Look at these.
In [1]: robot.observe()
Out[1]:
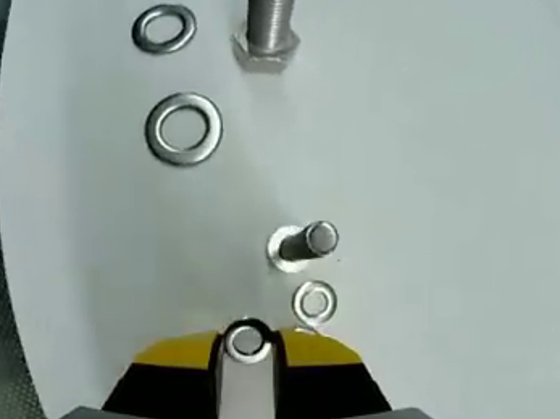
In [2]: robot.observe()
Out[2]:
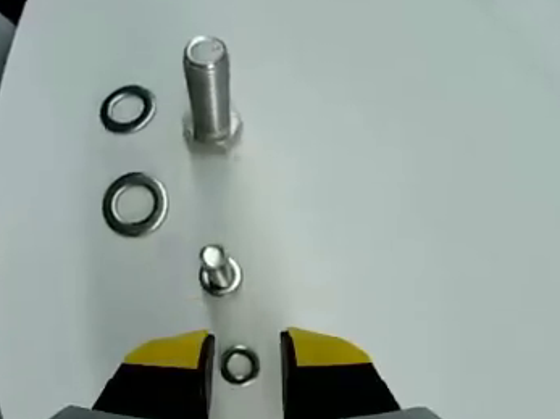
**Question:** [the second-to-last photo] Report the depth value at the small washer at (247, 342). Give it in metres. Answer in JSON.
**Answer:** {"estimate_m": 0.126}

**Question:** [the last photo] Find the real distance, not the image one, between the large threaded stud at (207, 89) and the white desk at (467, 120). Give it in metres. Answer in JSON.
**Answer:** {"estimate_m": 0.188}

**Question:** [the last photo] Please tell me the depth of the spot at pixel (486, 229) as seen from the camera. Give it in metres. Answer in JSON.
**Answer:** {"estimate_m": 0.192}

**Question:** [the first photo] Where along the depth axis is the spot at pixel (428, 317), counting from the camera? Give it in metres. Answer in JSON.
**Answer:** {"estimate_m": 0.155}

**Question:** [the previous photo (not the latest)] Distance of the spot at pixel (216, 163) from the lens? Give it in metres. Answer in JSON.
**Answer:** {"estimate_m": 0.154}

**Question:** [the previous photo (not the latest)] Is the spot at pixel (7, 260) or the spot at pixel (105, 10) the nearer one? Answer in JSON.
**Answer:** {"estimate": "spot at pixel (7, 260)"}

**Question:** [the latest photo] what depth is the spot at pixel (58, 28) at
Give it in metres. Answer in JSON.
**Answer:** {"estimate_m": 0.207}

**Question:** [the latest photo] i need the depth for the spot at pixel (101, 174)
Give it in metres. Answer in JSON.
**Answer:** {"estimate_m": 0.172}

